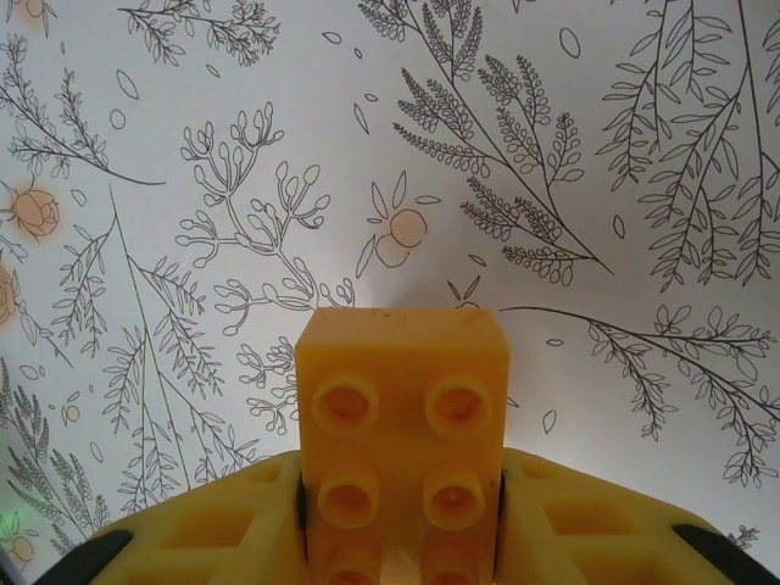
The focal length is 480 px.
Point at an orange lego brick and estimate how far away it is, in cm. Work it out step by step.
Position in the image: (402, 389)
Endpoints: (301, 446), (501, 446)
Span in the image = 501 - 301 = 200 px
Actual span ~ 3.2 cm
Depth = focal length * actual span / span in the image = 480 * 3.2 / 200 = 7.7 cm
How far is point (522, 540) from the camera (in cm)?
6.2
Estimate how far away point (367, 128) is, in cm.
13.3
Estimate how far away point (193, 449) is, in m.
0.162
